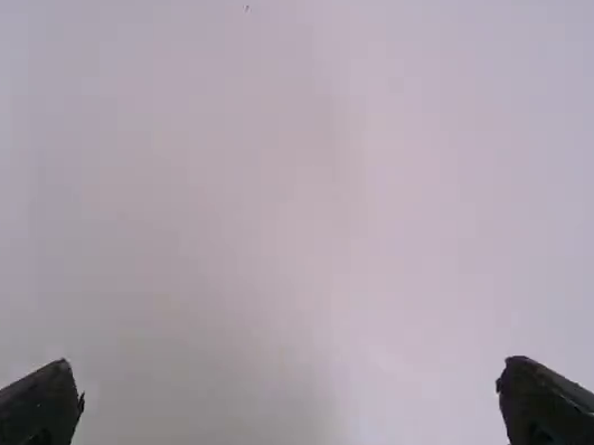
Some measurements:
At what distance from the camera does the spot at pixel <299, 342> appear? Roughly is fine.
about 18 centimeters
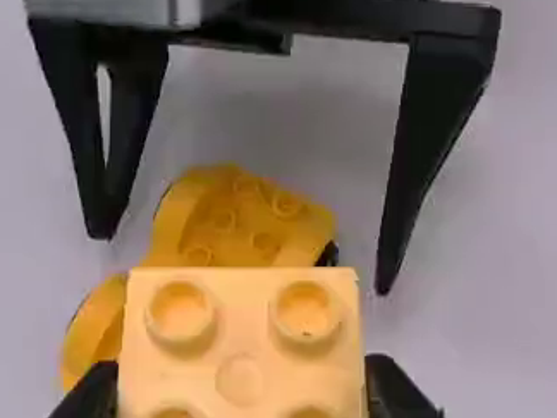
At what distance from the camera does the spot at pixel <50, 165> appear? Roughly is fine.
about 27 centimeters
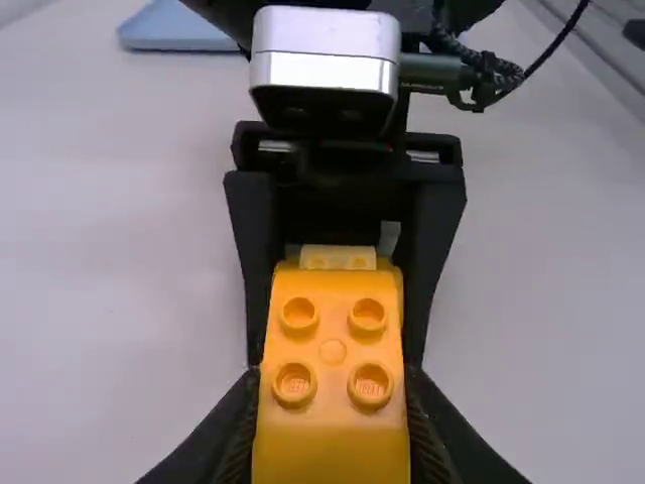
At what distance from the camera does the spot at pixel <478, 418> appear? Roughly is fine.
about 16 centimeters
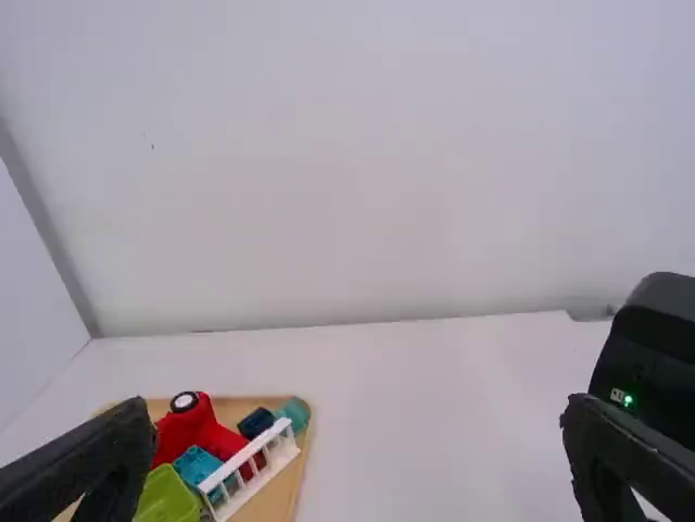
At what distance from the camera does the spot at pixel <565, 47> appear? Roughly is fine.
about 47 centimeters
